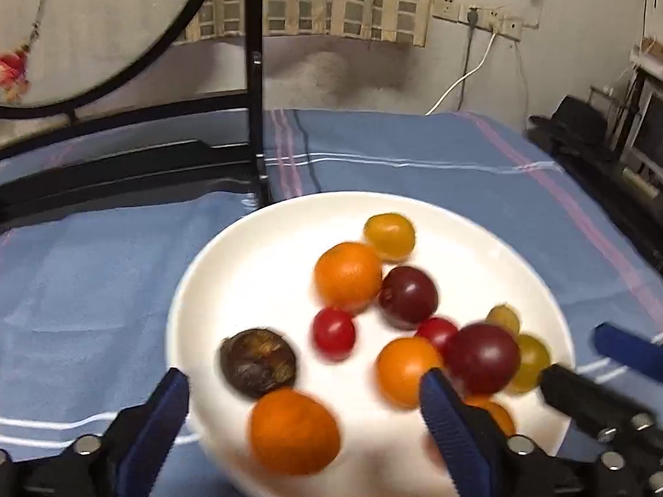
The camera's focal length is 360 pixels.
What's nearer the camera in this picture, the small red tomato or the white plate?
small red tomato
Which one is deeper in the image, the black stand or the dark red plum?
black stand
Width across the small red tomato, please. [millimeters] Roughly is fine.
27
